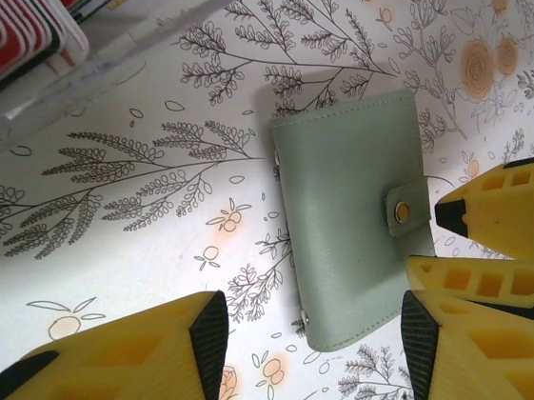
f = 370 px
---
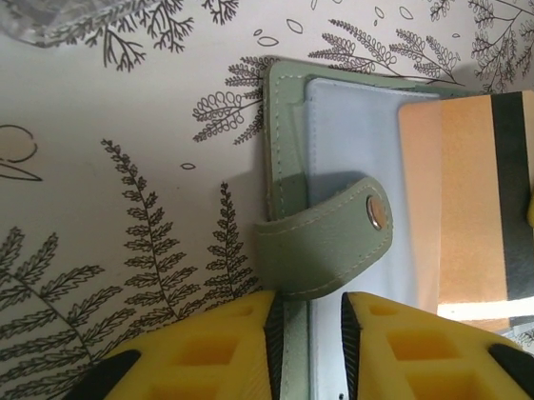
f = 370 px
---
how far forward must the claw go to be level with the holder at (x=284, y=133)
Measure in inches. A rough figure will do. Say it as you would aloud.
One inch

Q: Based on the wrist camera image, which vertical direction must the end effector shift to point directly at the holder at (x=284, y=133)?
Up

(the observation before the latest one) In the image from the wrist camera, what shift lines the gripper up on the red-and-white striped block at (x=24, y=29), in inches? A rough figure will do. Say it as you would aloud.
Left by two inches; up by three inches

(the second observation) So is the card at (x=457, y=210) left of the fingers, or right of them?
Right

